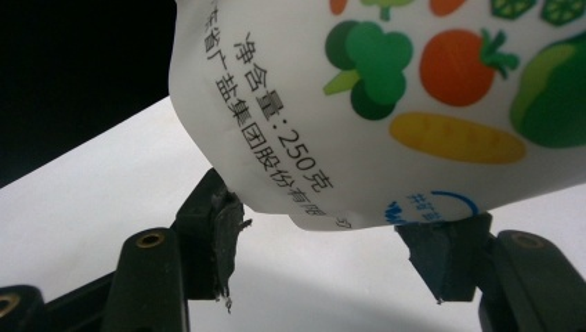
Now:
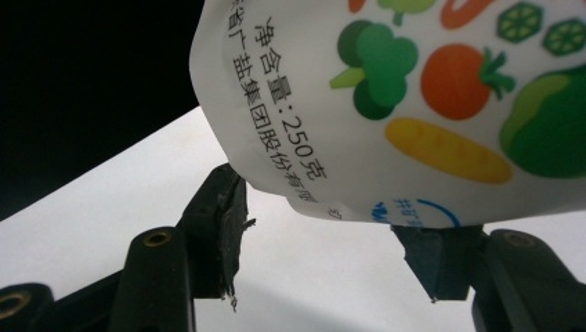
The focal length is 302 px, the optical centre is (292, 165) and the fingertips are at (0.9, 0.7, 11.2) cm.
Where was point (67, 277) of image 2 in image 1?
[42, 255]
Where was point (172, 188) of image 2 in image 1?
[154, 167]
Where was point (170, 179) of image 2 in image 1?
[153, 158]
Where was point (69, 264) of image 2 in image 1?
[45, 243]
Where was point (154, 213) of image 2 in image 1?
[134, 192]
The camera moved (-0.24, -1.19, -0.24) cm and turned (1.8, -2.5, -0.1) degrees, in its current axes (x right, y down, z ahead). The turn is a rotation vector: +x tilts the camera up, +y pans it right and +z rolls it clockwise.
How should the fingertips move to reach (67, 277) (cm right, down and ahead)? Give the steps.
Match in image 1: (42, 255)
Lens distortion: small
With the camera's turn undone = (42, 255) rotated by (-1.8, 2.5, 0.1) degrees = (61, 262)
Shift in y = 262 − 277 = -15 px
Pixels from centre = 262 − 165 = 97 px
Depth = (focal length × move down − pixels from centre × move ahead) / shift = (302 × (-1.19) − 97 × (-0.24)) / (-15) = (-359.38 − (-23.28)) / (-15) = -336.1 / (-15) = 22.4 cm
Right of the camera ≈ -16.9 cm
Down from the camera ≈ 8.4 cm
From the fingertips = (right, down, depth) − fingertips = (-16.9, 8.4, 22.4) − (0.9, 0.7, 11.2) = (-17.8, 7.7, 11.2) cm
Between the fingers? no
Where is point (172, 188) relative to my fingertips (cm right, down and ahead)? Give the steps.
Match in image 1: (154, 167)
Lens distortion: small
With the camera's turn undone = (154, 167) rotated by (-1.8, 2.5, 0.1) degrees = (170, 176)
Shift in y = 176 − 188 = -12 px
Pixels from centre = 176 − 165 = 11 px
Depth = (focal length × move down − pixels from centre × move ahead) / shift = (302 × (-1.19) − 11 × (-0.24)) / (-12) = (-359.38 − (-2.64)) / (-12) = -356.74 / (-12) = 29.7 cm
Right of the camera = (x − centre x) × depth / focal length = (172 − 292) × 29.7 / 302 = -11.8 cm
Down from the camera = (y − centre y) × depth / focal length = (188 − 165) × 29.7 / 302 = 2.3 cm
From the fingertips = (right, down, depth) − fingertips = (-11.8, 2.3, 29.7) − (0.9, 0.7, 11.2) = (-12.7, 1.6, 18.5) cm
Between the fingers? no
